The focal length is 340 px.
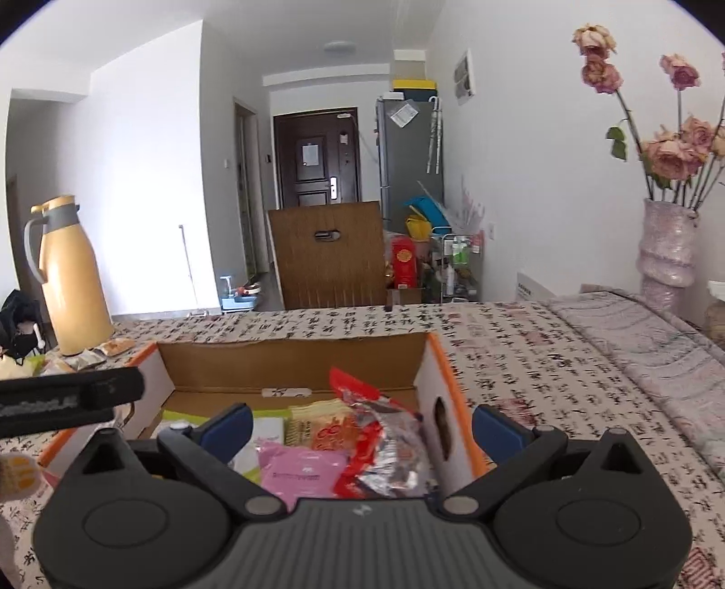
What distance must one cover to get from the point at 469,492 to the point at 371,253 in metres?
1.120

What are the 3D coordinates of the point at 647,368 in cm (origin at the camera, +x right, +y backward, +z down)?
(38.2, -33.1, 5.5)

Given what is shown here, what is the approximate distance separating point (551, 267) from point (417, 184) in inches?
75.81

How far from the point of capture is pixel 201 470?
0.064m

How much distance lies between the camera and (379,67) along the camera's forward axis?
336.8 cm

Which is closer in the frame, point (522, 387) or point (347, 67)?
point (522, 387)

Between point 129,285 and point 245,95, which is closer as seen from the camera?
point 129,285

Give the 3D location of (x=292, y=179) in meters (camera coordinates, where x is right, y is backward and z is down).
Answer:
(-0.993, -4.279, -2.049)

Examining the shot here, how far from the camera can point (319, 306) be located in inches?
45.07

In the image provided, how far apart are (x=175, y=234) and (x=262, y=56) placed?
233.8cm

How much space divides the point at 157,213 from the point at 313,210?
206.4 cm

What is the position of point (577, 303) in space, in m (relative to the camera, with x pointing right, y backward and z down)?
(0.412, -0.555, -0.046)

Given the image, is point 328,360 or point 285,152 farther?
point 285,152

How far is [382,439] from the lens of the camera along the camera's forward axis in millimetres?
192

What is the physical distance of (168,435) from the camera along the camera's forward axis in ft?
0.253

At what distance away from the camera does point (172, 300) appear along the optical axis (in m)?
2.644

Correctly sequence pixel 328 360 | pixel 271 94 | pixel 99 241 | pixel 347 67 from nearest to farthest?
1. pixel 328 360
2. pixel 99 241
3. pixel 347 67
4. pixel 271 94

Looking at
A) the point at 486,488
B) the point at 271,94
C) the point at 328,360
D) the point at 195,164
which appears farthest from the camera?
the point at 271,94

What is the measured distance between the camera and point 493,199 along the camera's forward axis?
1.634 metres

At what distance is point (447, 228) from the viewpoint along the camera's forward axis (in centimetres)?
236.1

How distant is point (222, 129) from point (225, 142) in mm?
146

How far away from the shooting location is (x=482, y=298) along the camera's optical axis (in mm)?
1961

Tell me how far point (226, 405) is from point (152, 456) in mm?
302
